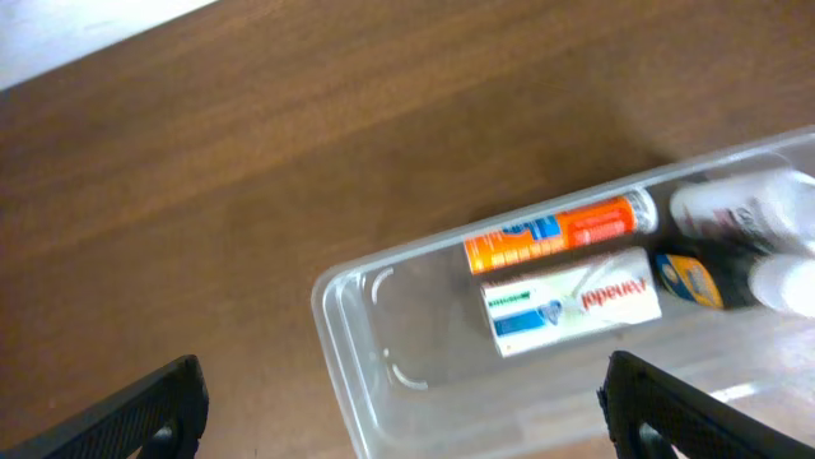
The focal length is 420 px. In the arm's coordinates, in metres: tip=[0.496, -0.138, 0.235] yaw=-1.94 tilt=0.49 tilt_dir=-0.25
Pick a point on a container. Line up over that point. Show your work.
Container: pixel (439, 400)
Spot straight below the gripper: (425, 280)
Offset right in the image ≈ 0.014 m
Offset up in the image ≈ -0.099 m
Image right, in the arm's axes = (cos(yaw), sin(yaw)) = (cos(-1.94), sin(-1.94)) = (-0.361, -0.933)
Image up, in the arm's axes = (-sin(yaw), cos(yaw)) = (0.933, -0.361)
Move = offset right · image right + offset up · image up = 0.014 · (-0.361, -0.933) + (-0.099) · (0.933, -0.361) = (-0.097, 0.023) m
Target = tip + move = (0.496, -0.138) + (-0.097, 0.023) = (0.399, -0.115) m
Distance to move = √((-0.097)² + 0.023²) = 0.100 m
Lined up before moving (within 0.02 m)? 0.100 ≥ 0.02, so no
